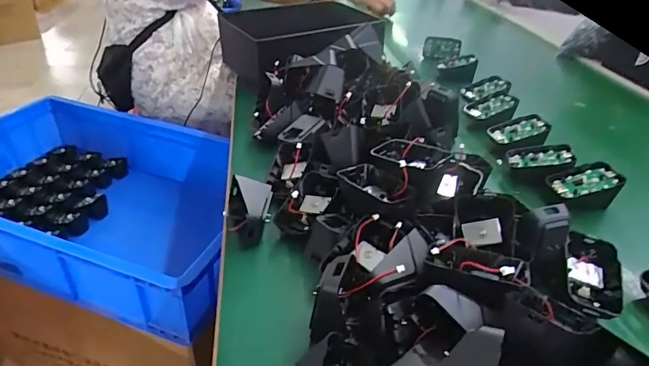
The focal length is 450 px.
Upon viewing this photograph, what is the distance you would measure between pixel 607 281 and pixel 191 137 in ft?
2.56

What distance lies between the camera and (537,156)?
53.2 centimetres

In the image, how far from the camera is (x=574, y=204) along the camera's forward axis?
1.603ft

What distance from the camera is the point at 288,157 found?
0.49 m

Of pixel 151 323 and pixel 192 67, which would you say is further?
pixel 192 67

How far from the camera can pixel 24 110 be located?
1017 mm

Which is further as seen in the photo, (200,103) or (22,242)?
(200,103)

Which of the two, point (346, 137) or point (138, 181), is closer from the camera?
point (346, 137)

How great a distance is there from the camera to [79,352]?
829 mm

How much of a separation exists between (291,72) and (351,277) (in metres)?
0.38

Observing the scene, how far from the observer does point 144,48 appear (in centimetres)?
106.4

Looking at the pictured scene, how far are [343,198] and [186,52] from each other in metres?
0.84

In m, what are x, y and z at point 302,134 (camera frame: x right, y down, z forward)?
(-0.025, -0.054, 0.502)

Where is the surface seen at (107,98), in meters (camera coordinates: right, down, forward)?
(-0.613, -0.237, 1.259)

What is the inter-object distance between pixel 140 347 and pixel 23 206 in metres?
0.38

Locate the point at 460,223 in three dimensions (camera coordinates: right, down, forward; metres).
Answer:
(0.110, 0.033, 0.359)

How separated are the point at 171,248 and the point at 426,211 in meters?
0.76

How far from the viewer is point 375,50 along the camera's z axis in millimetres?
683

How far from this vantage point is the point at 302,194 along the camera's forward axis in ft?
1.45

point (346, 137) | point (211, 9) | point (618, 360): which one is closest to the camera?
point (618, 360)

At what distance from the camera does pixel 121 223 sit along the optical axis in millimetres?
1066

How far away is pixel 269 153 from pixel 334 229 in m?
0.20

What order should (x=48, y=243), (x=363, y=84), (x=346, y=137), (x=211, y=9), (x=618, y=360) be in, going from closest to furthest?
1. (x=618, y=360)
2. (x=346, y=137)
3. (x=363, y=84)
4. (x=48, y=243)
5. (x=211, y=9)
